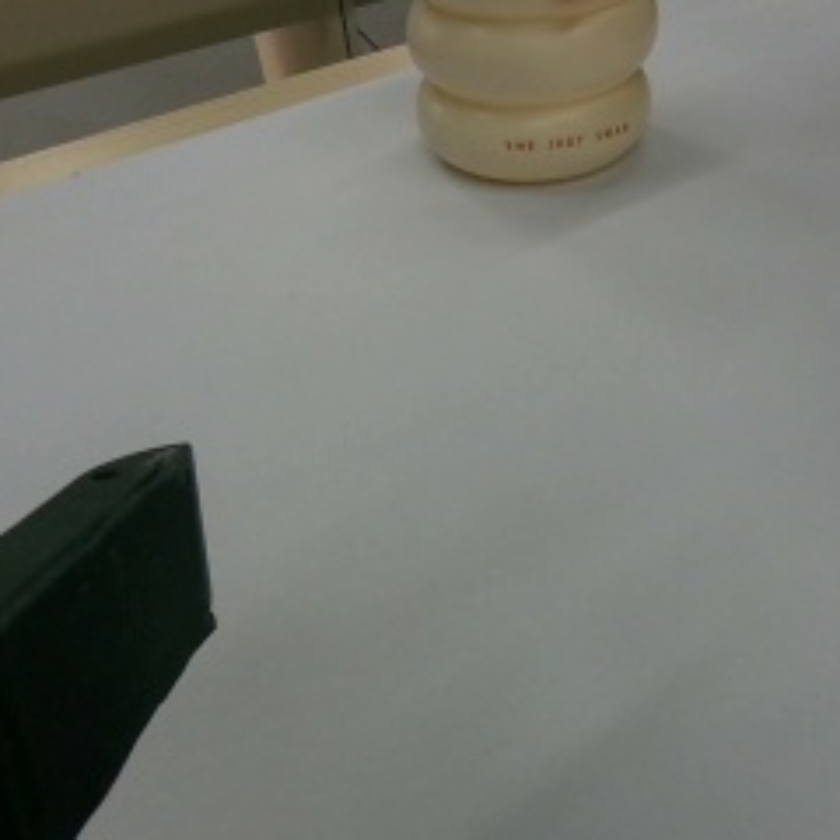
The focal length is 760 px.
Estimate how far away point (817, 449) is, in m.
0.213
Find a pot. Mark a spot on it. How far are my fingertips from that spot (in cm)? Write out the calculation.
Where the fingertips would meet: pixel (558, 471), depth ≈ 11.4 cm
Pot: pixel (533, 106), depth ≈ 29.5 cm
Ahead = object depth − fingertip depth = 29.5 − 11.4 = 18.1 cm
Right of the fingertips ≈ 0.6 cm
Down from the fingertips ≈ -13.0 cm
Distance = √(ahead² + right² + down²) = √(18.1² + 0.6² + (-13.0)²) = 22.3 cm
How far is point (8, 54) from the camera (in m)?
1.336
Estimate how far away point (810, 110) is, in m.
0.366
